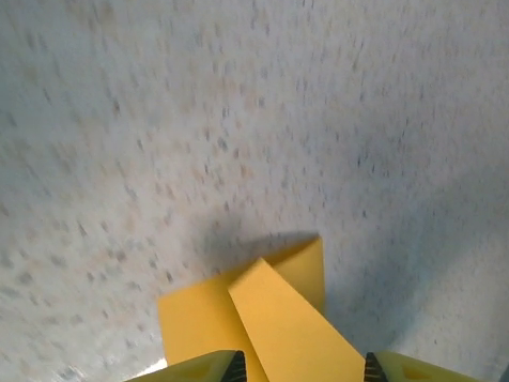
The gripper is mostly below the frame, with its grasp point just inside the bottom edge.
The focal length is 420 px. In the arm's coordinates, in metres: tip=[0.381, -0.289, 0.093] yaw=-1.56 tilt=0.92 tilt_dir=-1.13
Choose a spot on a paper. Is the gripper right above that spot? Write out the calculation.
Paper: pixel (260, 309)
Where the gripper would land: (128, 295)
Gap right in the picture ≈ 0.054 m
Gap up in the picture ≈ -0.018 m
Picture right, in the arm's axes = (cos(yaw), sin(yaw)) = (cos(-1.56), sin(-1.56)) = (0.011, -1.000)
Picture up, in the arm's axes = (-sin(yaw), cos(yaw)) = (1.000, 0.011)
Move = gap right * picture right + gap up * picture up = 0.054 * (0.011, -1.000) + (-0.018) * (1.000, 0.011) = (-0.017, -0.054) m
Target = tip + move = (0.381, -0.289) + (-0.017, -0.054) = (0.364, -0.343) m
Length of the move = sqrt((-0.017)^2 + (-0.054)^2) = 0.057 m
Lined up (within 0.02 m)? 0.057 >= 0.02, so no
